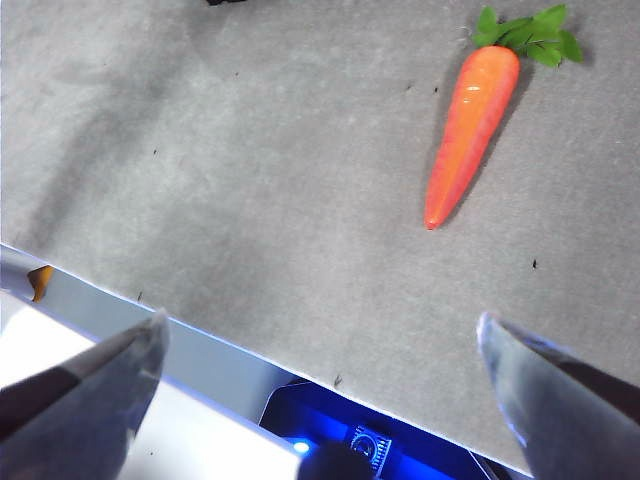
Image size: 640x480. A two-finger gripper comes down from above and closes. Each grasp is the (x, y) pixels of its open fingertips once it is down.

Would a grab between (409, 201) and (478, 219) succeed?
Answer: No

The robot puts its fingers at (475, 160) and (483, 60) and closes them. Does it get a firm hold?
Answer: No

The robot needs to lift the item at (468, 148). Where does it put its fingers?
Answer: [[431, 141], [501, 154]]

